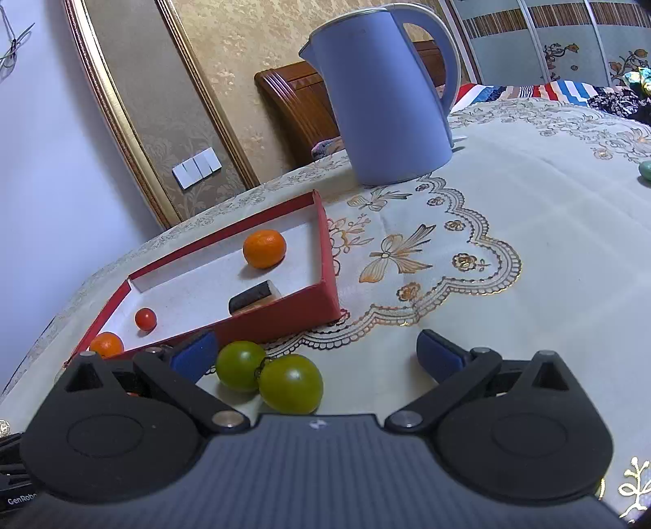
Prompt: Given 0.08 m, is the spot at pixel (x=482, y=273) nearer the camera than that? Reply YES or NO.
Response: NO

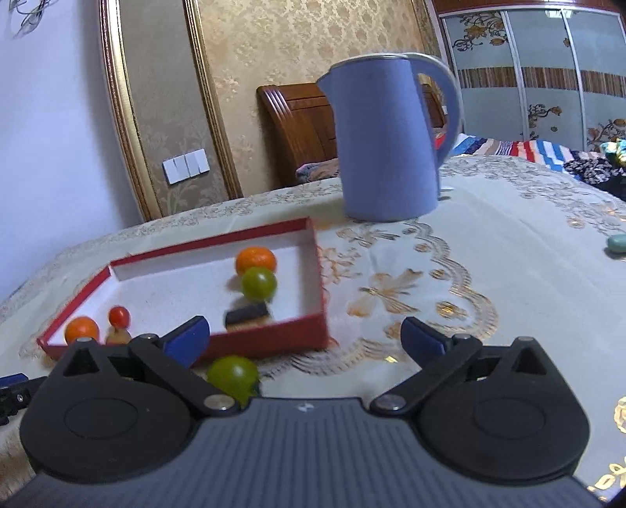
Prompt: Given 1.8 m, is the spot at pixel (x=105, y=157) nearer the camera than that? Reply YES or NO.
Response: YES

